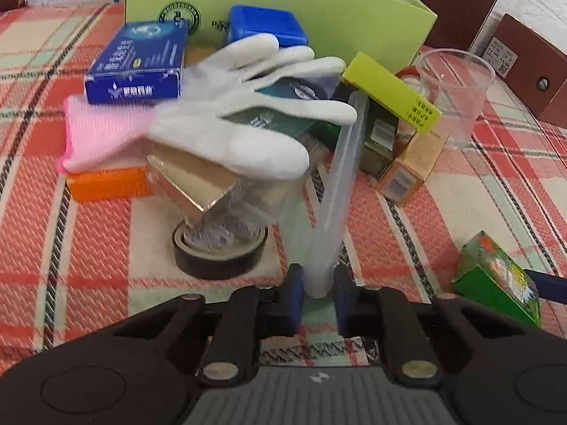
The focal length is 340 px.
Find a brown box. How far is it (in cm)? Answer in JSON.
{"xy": [550, 74], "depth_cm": 42.1}
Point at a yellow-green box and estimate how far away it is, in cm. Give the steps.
Position in the image: (392, 93)
Opposite edges: (349, 63), (436, 123)
Size in the image = √((436 − 349)² + (123 − 63)²) = 106 px
Actual size ≈ 6.7 cm
Depth = focal length × actual size / size in the image = 340 × 6.7 / 106 = 21.5 cm
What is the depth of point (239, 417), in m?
0.05
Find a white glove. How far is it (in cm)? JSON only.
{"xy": [249, 145], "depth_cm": 14.4}
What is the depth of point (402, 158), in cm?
21.3
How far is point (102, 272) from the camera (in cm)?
13.6
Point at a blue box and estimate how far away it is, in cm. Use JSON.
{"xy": [138, 65], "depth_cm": 15.7}
